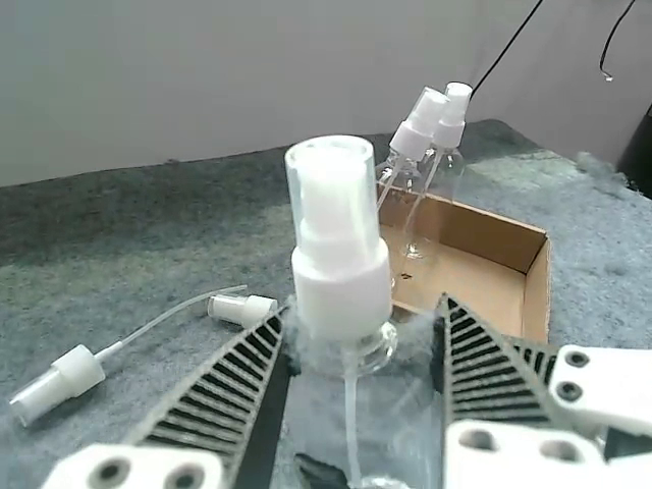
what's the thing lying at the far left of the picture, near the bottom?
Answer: a white spray pump with a thin tube
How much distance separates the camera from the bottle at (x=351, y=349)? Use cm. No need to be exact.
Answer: 11
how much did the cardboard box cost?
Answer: i can't tell the price of the box from a photo.
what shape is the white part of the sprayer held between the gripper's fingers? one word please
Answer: cylindrical
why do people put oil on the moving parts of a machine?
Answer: oil cuts down friction so the parts move smoothly and wear out more slowly.
